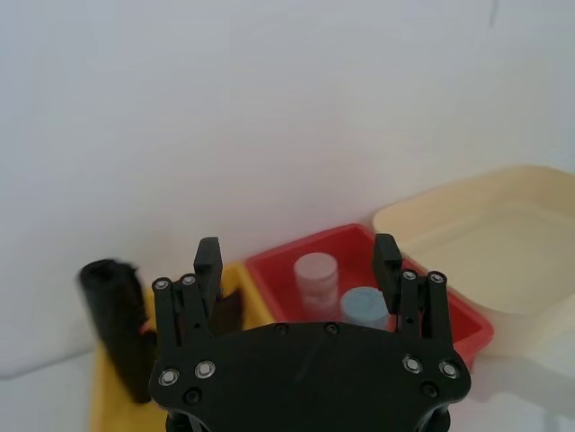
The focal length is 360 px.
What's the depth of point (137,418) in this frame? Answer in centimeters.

34.7

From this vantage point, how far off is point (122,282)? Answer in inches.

12.2

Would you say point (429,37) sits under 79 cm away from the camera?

Yes

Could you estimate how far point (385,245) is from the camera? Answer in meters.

0.166

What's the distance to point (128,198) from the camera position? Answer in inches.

15.1

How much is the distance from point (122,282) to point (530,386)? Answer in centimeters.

43.4

